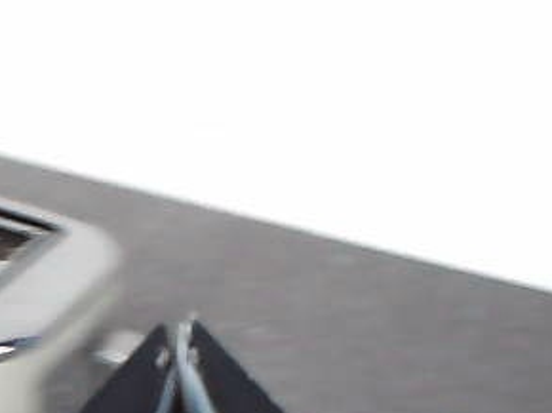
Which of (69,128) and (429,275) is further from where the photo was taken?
(69,128)

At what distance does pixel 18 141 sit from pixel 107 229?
190 mm

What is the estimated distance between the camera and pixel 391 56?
799 millimetres

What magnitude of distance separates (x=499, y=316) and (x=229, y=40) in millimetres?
361

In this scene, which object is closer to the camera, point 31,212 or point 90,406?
point 90,406

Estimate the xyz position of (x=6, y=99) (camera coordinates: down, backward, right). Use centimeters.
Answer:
(-12.3, -95.8, -30.9)

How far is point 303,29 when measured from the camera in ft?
2.667

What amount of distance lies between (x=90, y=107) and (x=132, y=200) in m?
0.113

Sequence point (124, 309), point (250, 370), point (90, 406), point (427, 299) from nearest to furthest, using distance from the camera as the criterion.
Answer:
point (90, 406)
point (250, 370)
point (124, 309)
point (427, 299)

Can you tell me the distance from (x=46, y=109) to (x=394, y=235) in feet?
1.335

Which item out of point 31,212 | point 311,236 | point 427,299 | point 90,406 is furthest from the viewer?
point 311,236

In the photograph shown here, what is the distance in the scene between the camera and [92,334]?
0.504 m

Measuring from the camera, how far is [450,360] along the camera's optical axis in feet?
2.445

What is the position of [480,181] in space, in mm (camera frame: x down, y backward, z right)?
(-24, -826, 188)

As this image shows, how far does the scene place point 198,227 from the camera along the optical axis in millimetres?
900

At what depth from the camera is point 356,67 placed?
0.813 m

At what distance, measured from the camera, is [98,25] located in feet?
2.881

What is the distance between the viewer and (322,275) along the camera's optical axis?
84.4 centimetres

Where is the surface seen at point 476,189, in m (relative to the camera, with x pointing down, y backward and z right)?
(-0.017, -0.831, 0.186)

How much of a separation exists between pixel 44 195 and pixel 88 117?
0.329 ft

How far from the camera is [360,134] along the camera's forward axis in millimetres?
842

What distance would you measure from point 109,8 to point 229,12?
0.433ft
